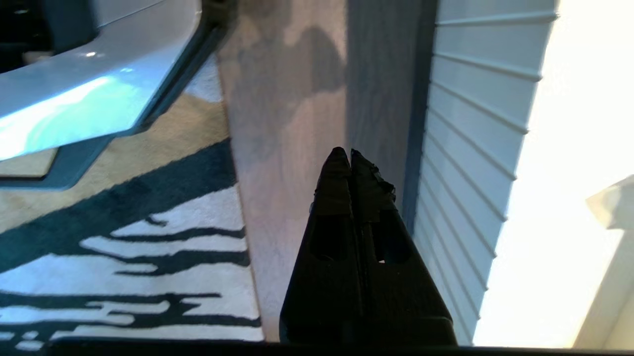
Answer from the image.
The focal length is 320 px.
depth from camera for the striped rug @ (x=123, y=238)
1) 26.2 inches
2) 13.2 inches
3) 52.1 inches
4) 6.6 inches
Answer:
1
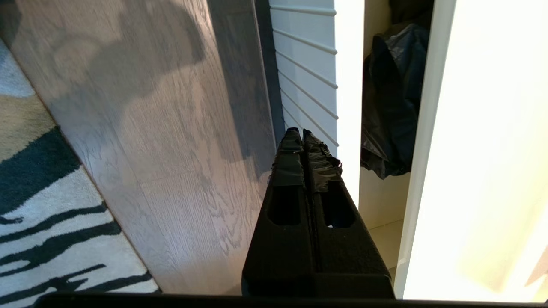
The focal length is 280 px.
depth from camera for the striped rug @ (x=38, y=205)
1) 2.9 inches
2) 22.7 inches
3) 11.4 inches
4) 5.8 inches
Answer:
2
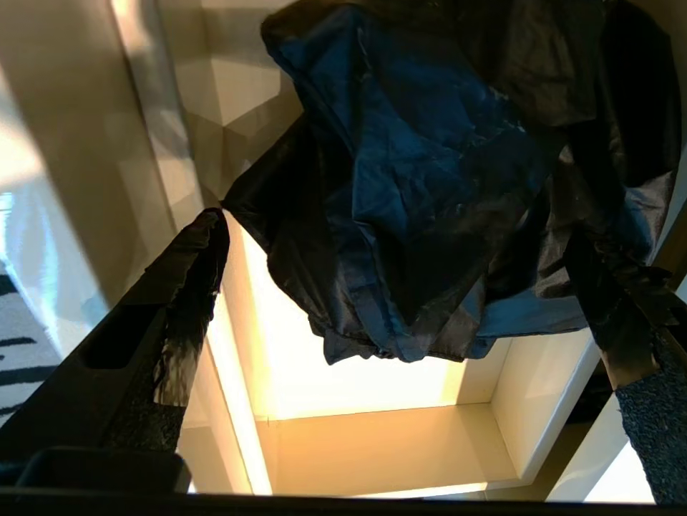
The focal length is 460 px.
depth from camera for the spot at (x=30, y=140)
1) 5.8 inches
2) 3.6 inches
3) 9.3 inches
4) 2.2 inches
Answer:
2
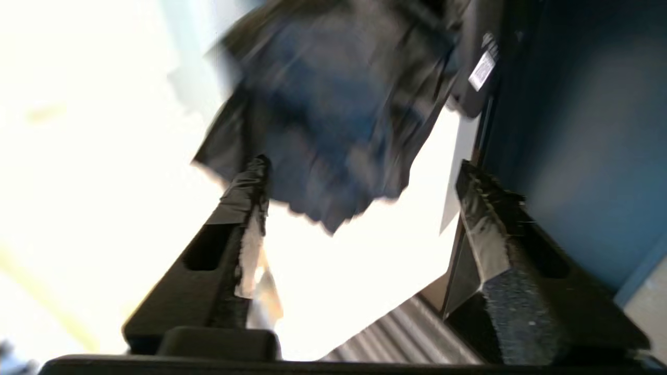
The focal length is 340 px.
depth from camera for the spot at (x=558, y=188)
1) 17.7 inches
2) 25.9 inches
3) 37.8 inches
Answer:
1
